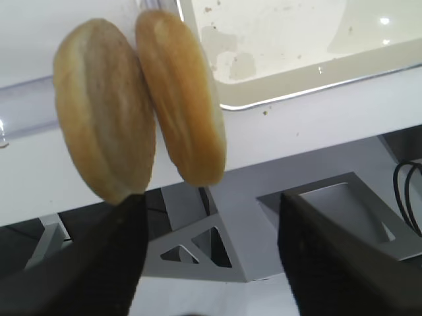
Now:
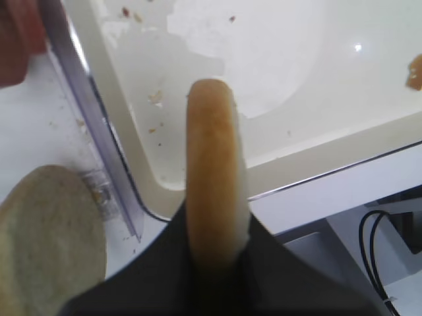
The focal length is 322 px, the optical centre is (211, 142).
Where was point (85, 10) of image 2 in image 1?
out of view
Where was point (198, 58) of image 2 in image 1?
out of view
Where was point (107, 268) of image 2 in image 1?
hidden
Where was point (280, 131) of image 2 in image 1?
[341, 26]
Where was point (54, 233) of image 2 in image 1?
[115, 82]
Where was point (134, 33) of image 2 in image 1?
out of view
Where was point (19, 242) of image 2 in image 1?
[88, 66]
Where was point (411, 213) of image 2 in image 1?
out of view
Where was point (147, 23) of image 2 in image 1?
out of view
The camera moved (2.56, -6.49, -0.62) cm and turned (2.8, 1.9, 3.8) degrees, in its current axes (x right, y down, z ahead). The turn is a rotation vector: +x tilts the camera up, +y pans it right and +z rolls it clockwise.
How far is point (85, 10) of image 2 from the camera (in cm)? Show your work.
Same point in image 1: out of view, so can't triangulate
Depth by eye ~ 17.8 cm
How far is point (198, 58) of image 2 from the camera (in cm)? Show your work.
Same point in image 1: out of view, so can't triangulate
Depth by eye ~ 20.0 cm
